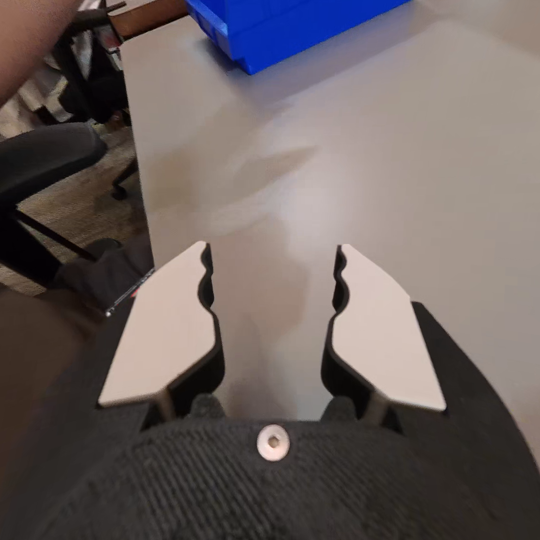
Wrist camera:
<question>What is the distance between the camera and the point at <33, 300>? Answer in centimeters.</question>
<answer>25.1 centimetres</answer>
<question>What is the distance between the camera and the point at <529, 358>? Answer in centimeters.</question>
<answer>15.2 centimetres</answer>
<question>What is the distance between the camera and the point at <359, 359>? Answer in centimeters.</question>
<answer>7.2 centimetres</answer>
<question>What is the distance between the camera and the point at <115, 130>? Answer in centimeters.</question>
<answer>171.6 centimetres</answer>
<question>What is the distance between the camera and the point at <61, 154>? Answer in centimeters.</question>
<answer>27.3 centimetres</answer>
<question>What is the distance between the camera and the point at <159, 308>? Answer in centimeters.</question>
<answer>8.8 centimetres</answer>
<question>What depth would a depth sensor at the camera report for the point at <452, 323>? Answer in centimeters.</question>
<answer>16.9 centimetres</answer>
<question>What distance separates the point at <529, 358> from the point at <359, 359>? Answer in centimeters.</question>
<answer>15.2 centimetres</answer>
